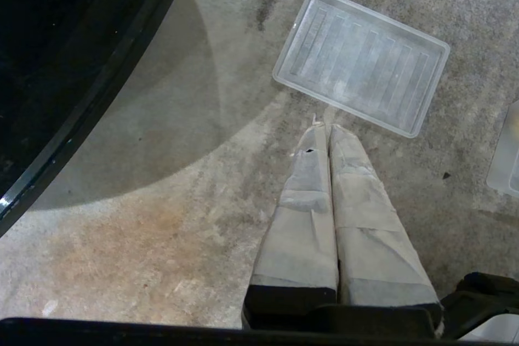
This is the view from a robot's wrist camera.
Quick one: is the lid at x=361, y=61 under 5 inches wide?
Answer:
no
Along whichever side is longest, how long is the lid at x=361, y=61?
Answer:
10.9 inches
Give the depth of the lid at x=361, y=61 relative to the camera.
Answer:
24.7 inches
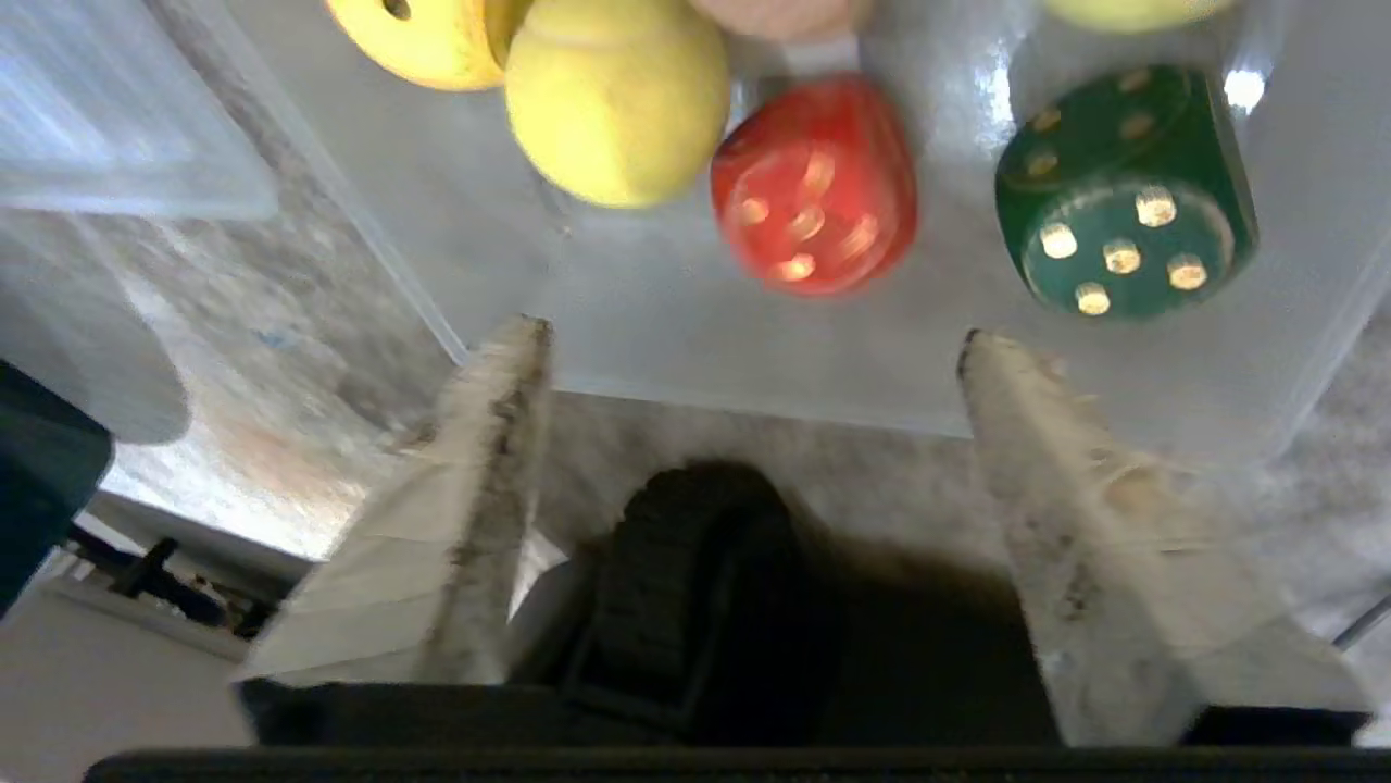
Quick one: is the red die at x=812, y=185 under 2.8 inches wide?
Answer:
yes
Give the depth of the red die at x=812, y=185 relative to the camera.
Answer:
7.3 inches
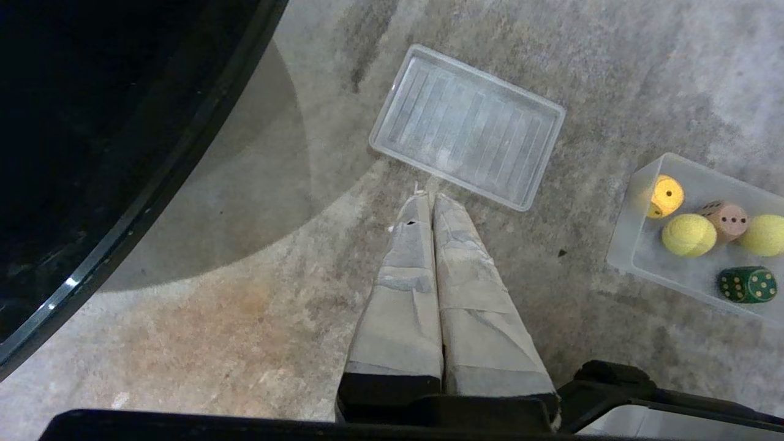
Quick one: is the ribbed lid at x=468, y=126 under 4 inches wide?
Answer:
no
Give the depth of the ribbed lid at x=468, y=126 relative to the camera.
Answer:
25.0 inches
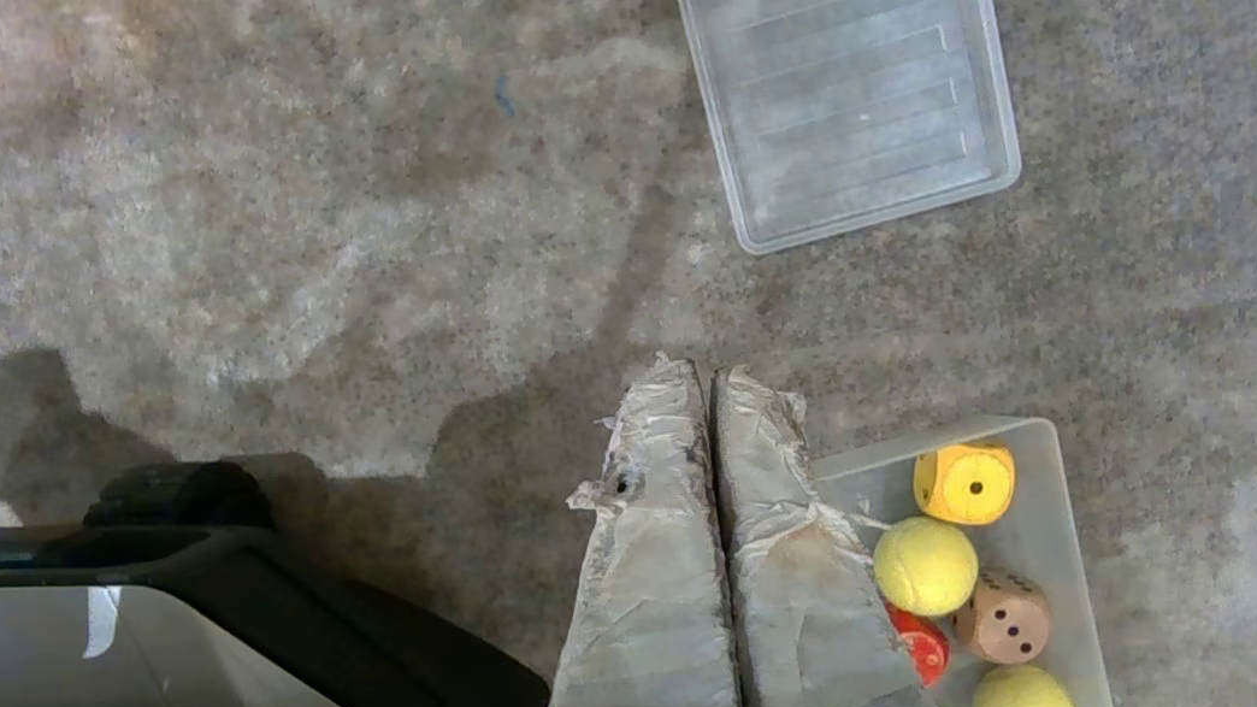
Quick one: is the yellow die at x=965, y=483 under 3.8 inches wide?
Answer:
yes
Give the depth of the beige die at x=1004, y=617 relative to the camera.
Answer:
20.1 inches
